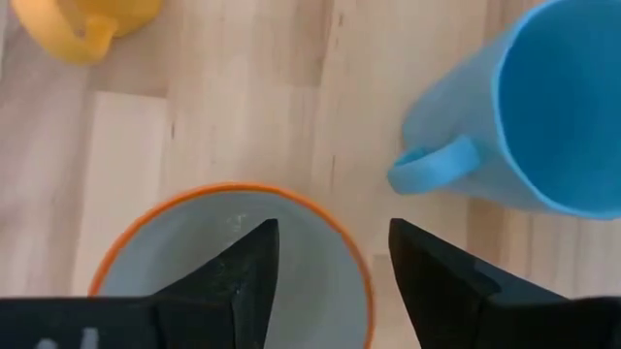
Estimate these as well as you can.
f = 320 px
What's the grasp width for the handle at <423, 171> (meters)? Just the number.
Answer:
0.016
Need to know the nearer one: the handle at <423, 171> or the blue mug at <511, 126>.
Answer:
handle
What is the depth value of the yellow mug at <72, 25> (meters)? Just the number.
Answer:
0.119
